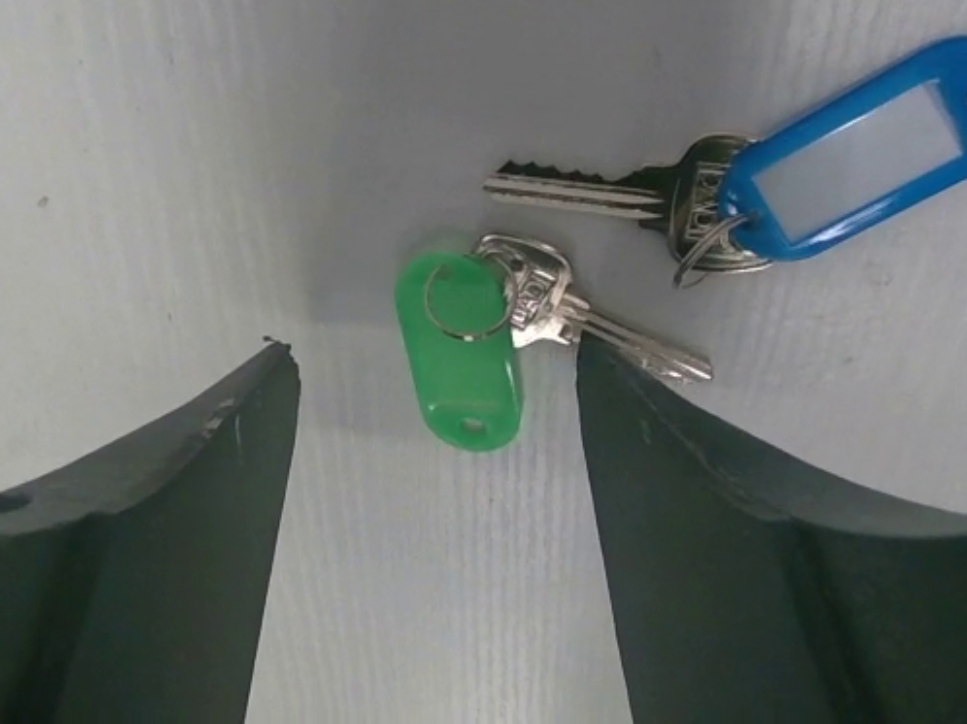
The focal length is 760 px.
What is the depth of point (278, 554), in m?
0.20
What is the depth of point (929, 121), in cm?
12.1
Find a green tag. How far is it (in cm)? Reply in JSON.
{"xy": [468, 394], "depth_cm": 16.5}
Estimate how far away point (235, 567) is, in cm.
10.3
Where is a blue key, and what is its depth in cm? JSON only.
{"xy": [948, 111], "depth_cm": 12.0}
